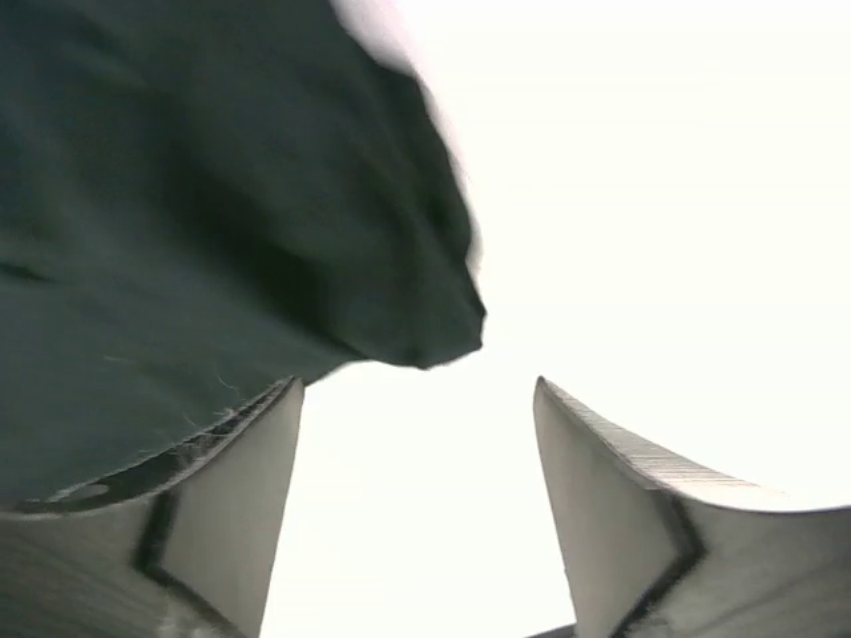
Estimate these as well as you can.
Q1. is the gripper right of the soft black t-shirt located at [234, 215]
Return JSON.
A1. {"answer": true}

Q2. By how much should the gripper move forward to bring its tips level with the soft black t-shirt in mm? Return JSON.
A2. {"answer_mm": 88}

